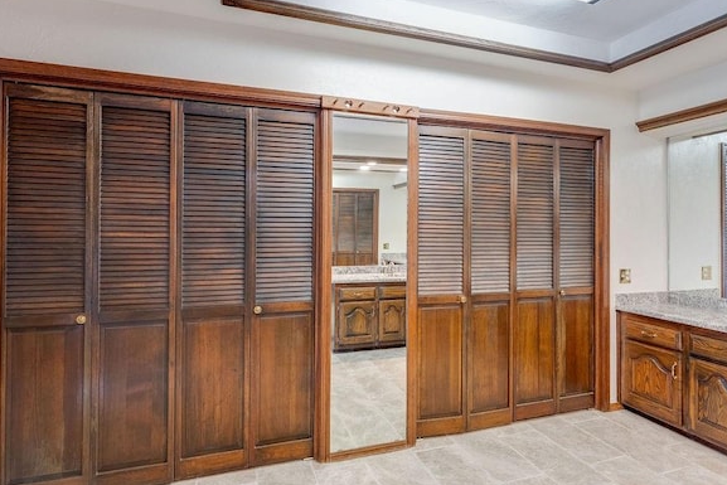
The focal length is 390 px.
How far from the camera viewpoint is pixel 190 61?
208 centimetres

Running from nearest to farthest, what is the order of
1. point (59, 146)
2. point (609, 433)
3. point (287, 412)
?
point (59, 146), point (287, 412), point (609, 433)

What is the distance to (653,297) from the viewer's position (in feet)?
10.6

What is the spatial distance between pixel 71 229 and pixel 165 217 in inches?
17.4

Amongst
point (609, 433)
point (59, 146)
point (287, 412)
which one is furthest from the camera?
point (609, 433)

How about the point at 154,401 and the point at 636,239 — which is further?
the point at 636,239

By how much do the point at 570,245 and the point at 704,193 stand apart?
48.0 inches

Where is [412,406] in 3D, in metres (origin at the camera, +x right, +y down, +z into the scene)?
(0.32, 1.07, 2.55)

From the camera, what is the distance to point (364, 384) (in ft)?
8.23

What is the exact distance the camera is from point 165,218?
208 cm

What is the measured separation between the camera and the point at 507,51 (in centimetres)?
243

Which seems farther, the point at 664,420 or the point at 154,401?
the point at 664,420

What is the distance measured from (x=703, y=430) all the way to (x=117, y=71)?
4.14m

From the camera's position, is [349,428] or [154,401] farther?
[349,428]

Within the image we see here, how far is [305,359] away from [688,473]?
7.60 feet

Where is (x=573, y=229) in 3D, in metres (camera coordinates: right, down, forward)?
(1.63, -0.10, 3.03)

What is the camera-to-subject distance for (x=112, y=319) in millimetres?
2013

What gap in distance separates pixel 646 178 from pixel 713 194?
19.5 inches

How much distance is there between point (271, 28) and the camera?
218 centimetres

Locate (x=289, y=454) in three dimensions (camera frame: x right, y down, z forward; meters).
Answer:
(-0.45, 1.27, 2.33)

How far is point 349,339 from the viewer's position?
8.93 ft

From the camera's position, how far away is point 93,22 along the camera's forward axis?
1.93m

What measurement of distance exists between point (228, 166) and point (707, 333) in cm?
319
